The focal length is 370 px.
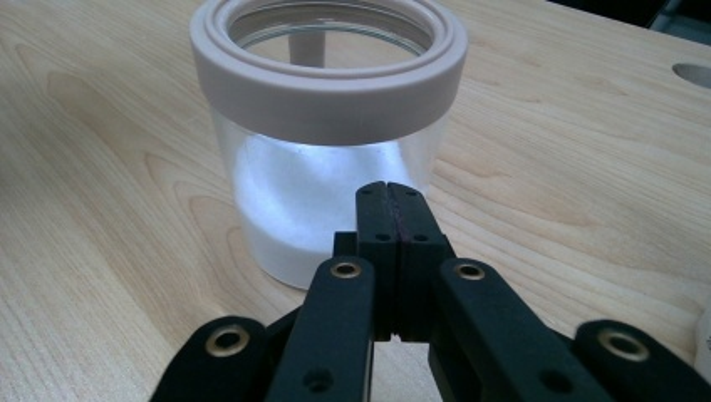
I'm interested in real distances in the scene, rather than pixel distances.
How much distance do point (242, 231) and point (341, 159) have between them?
8.5 centimetres

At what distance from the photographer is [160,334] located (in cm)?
13.1

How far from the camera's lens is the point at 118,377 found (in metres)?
0.120

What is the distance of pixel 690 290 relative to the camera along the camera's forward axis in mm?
159

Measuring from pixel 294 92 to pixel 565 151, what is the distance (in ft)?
0.663

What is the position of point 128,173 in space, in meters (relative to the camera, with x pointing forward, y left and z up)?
(0.187, 0.117, 0.014)

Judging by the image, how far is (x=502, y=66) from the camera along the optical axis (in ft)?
0.983

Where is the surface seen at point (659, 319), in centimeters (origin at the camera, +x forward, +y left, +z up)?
(14.8, -12.5, -4.9)

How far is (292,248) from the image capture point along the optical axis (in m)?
0.127

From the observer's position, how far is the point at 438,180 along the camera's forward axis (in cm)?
19.8

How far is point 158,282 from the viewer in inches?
5.73

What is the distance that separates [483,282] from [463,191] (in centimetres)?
13.0

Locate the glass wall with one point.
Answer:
(252,151)

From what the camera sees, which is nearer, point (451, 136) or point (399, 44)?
point (399, 44)

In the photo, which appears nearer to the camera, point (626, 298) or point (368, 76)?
point (368, 76)

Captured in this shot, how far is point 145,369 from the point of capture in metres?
0.123

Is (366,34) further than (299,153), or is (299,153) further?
(366,34)
